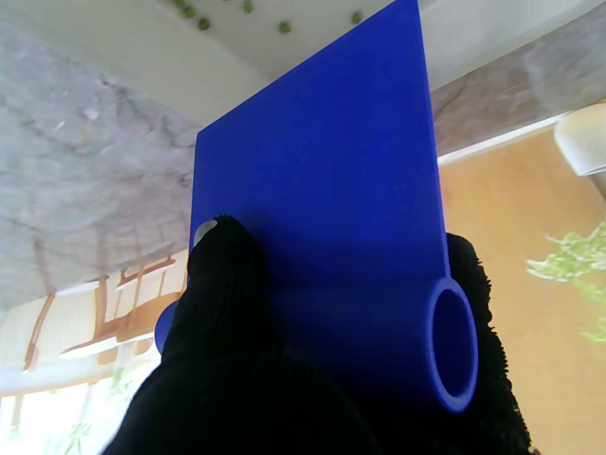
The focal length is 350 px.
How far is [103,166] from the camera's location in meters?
0.31

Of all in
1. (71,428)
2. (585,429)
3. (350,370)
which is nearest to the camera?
(350,370)

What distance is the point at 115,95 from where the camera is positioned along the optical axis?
23.7 centimetres

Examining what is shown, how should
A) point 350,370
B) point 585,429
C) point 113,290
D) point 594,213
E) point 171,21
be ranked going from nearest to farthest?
point 350,370 → point 171,21 → point 585,429 → point 594,213 → point 113,290

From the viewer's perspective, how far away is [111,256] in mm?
535

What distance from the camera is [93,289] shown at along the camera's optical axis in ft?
2.15

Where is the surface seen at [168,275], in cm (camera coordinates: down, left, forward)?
(7.7, 21.5, 56.6)

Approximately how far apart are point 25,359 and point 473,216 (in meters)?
0.80

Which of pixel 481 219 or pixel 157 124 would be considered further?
pixel 481 219

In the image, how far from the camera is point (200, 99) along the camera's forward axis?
0.637 ft

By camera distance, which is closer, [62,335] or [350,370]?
[350,370]

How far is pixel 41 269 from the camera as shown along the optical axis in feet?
1.78

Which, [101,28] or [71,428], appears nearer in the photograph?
[101,28]

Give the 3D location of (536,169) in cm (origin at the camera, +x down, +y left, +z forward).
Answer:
(-5.8, -23.5, 33.2)

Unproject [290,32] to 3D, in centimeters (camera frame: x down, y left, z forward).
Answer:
(-11.4, 0.7, 20.3)

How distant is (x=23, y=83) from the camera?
217 millimetres

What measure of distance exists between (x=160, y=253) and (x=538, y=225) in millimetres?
510

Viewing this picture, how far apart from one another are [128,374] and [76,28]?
1.607ft

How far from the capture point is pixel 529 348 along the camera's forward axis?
27.0 centimetres

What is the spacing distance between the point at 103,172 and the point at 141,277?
0.33 meters

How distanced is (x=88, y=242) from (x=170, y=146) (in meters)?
0.26

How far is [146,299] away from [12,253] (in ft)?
0.60

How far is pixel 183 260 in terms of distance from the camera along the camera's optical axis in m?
0.55
